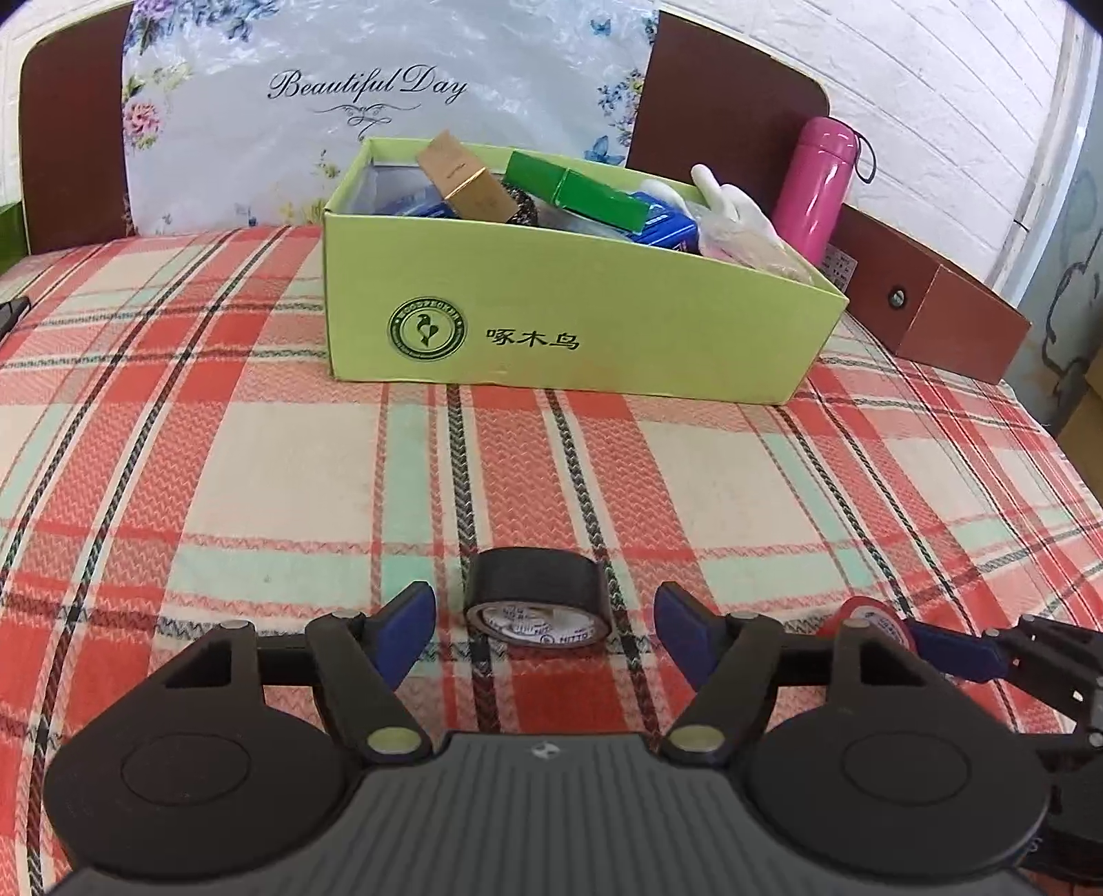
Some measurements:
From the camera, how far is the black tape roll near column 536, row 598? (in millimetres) 137mm
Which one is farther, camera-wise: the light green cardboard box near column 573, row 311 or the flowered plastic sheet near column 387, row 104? the flowered plastic sheet
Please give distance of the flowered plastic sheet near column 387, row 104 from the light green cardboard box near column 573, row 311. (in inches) 11.7in
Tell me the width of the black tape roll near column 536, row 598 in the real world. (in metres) 0.043m
